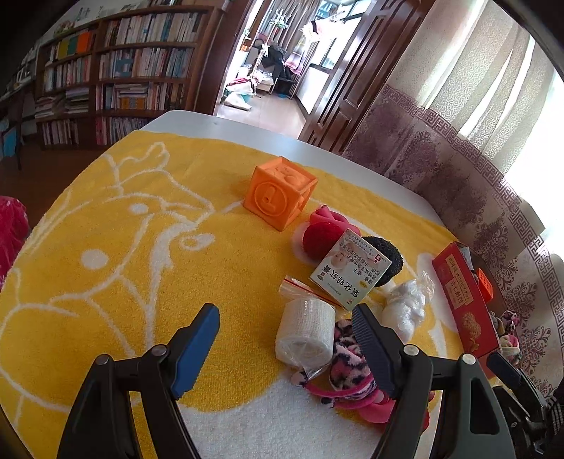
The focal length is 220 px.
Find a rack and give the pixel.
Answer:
(257, 60)

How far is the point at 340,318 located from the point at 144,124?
64.67 inches

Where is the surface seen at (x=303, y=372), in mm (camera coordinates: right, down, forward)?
(12, 83, 128)

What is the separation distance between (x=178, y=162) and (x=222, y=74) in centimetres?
136.5

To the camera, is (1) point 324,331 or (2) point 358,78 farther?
(2) point 358,78

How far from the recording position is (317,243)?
20.3cm

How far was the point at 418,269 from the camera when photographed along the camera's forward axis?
0.29 metres

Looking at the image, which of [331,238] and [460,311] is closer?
[331,238]

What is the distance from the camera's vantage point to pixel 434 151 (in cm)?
46.6

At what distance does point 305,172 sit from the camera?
232mm

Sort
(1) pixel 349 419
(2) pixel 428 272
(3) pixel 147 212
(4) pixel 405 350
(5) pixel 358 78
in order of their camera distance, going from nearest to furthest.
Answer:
1. (4) pixel 405 350
2. (1) pixel 349 419
3. (3) pixel 147 212
4. (2) pixel 428 272
5. (5) pixel 358 78

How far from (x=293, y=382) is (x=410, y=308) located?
128 mm

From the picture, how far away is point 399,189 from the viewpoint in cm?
51.6

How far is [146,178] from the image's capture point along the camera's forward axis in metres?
0.21

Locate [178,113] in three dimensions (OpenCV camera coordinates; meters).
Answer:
(-0.237, -0.300, 0.368)

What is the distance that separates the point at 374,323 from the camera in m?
0.09

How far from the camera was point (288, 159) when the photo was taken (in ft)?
1.21

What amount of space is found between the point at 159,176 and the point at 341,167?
363mm
